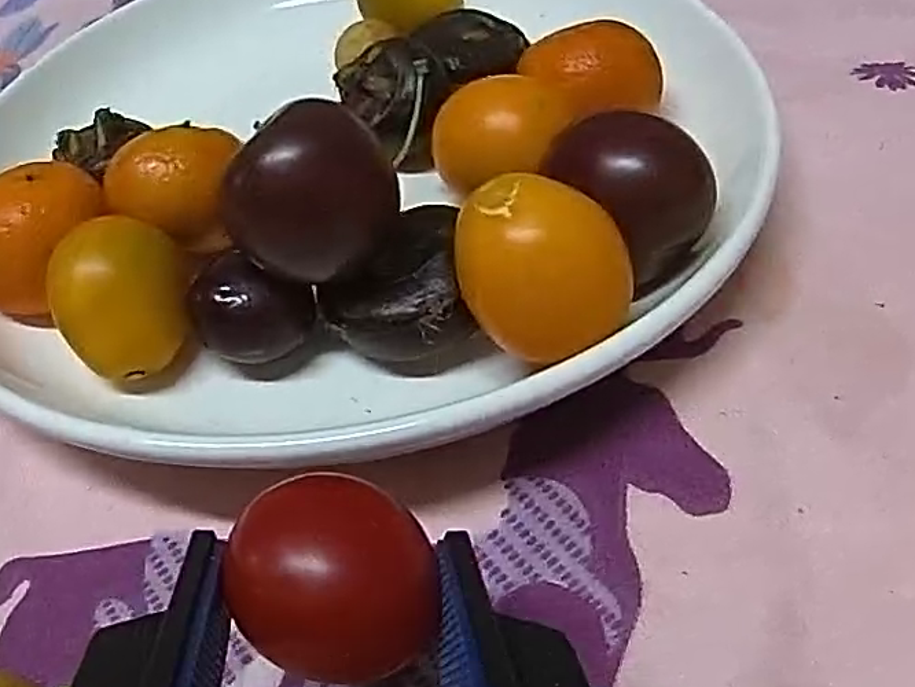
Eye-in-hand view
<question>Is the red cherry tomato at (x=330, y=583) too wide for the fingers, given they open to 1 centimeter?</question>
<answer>Yes.</answer>
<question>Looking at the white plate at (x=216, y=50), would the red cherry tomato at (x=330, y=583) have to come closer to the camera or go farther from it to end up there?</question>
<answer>farther</answer>
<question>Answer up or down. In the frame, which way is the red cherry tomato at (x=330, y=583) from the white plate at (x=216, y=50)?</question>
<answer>down</answer>
